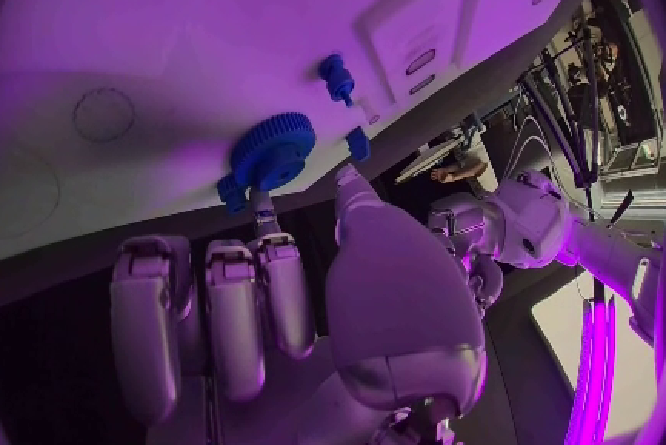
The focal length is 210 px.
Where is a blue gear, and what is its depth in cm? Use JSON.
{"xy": [274, 151], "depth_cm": 12.3}
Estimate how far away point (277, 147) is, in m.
0.122
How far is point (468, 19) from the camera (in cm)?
8.6
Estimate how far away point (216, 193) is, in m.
0.157
